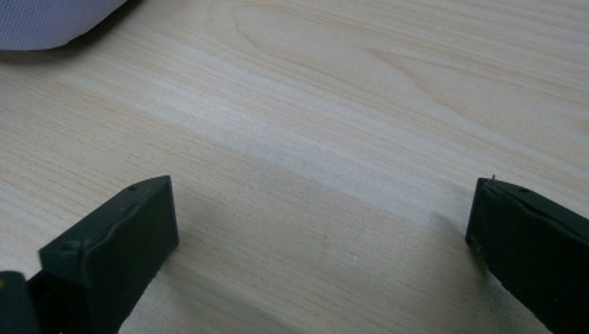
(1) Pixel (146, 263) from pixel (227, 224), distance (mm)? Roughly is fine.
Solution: 35 millimetres
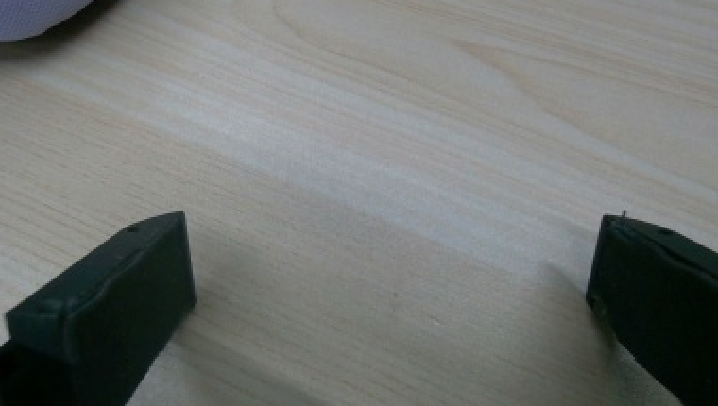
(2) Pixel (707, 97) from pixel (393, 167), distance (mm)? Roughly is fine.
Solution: 102 millimetres
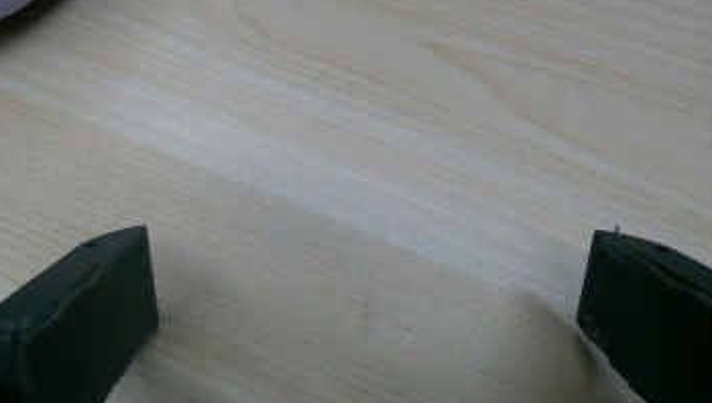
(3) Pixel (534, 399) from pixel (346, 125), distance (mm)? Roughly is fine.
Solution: 81 millimetres
